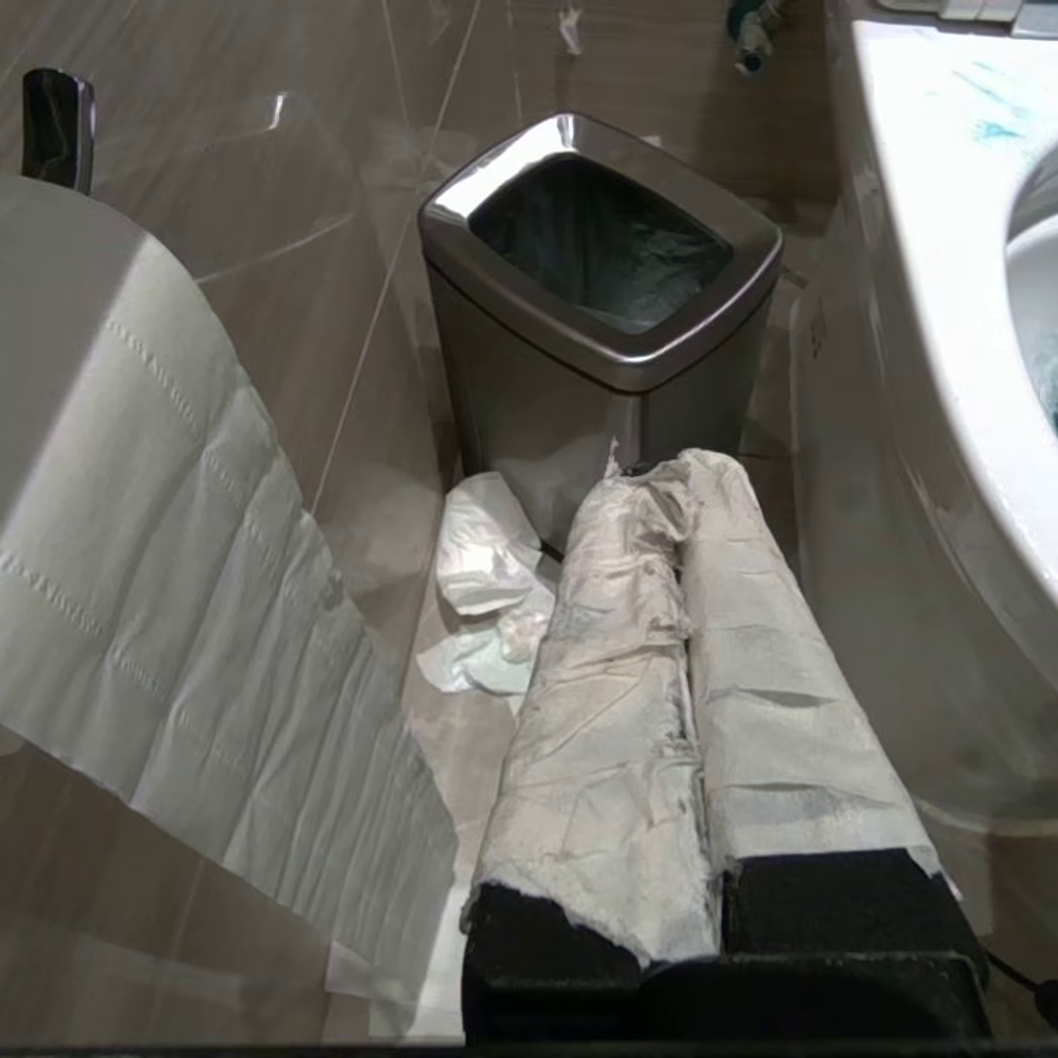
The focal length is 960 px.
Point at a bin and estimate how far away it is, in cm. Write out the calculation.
Location: (600, 259)
Opposite edges: (450, 393), (762, 214)
Span in the image = √((762 - 450)² + (393 - 214)²) = 360 px
Actual span ≈ 27.5 cm
Depth = focal length × actual span / span in the image = 960 × 27.5 / 360 = 73.3 cm
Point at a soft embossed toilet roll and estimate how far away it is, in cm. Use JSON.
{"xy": [5, 531], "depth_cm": 16.3}
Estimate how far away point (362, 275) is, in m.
0.61
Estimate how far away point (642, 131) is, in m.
1.08
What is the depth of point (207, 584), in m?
0.23
